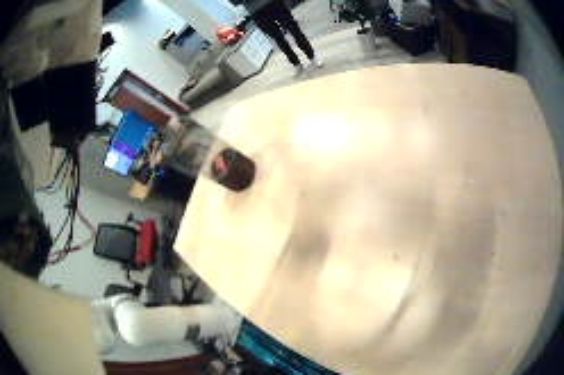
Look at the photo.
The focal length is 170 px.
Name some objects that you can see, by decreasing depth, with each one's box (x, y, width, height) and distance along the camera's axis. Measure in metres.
- red bag: [216, 25, 30, 20], 2.135 m
- computer monitor: [105, 111, 52, 64], 1.383 m

